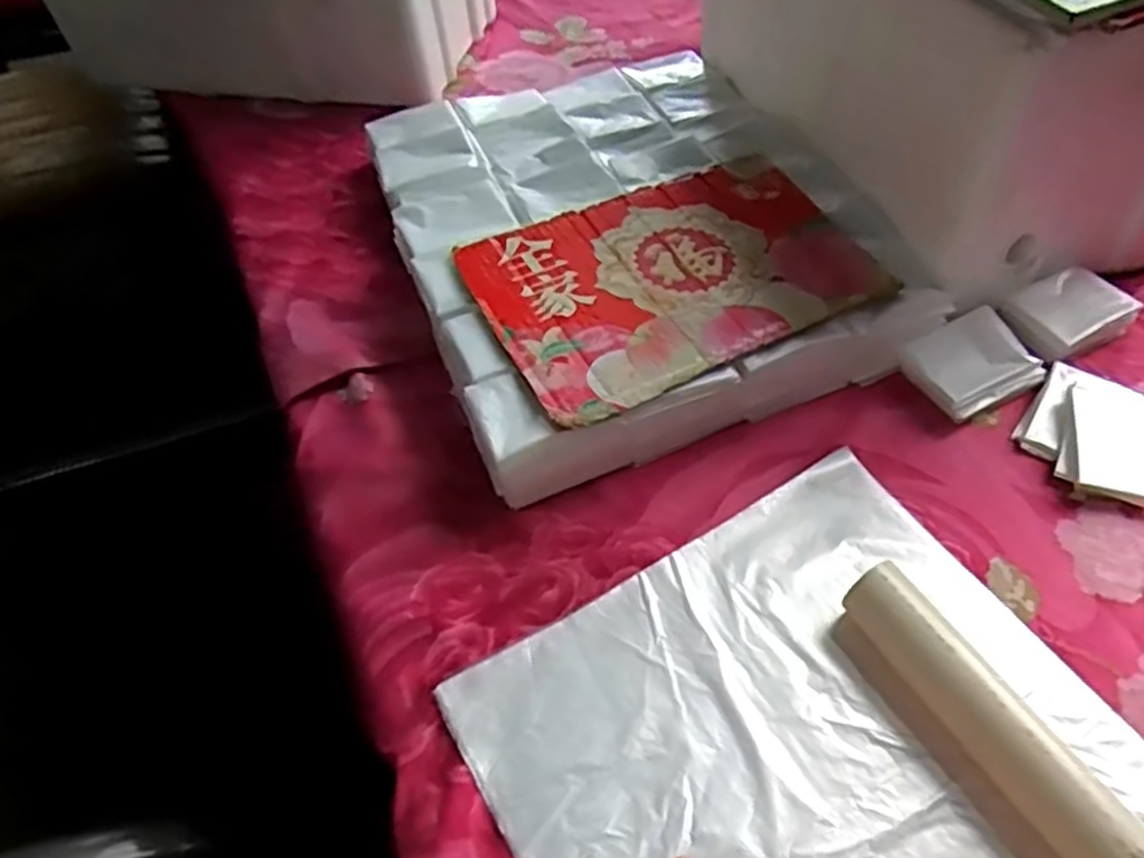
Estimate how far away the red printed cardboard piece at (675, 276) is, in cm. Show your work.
Opposite edges: (503, 347), (819, 207)
Actual size ≈ 25.4 cm
Apparent size = √((819 - 503)² + (347 - 207)²) = 346 px
Focal length ≈ 790 px
Distance = focal length × actual size / apparent size = 790 × 25.4 / 346 = 58.0 cm
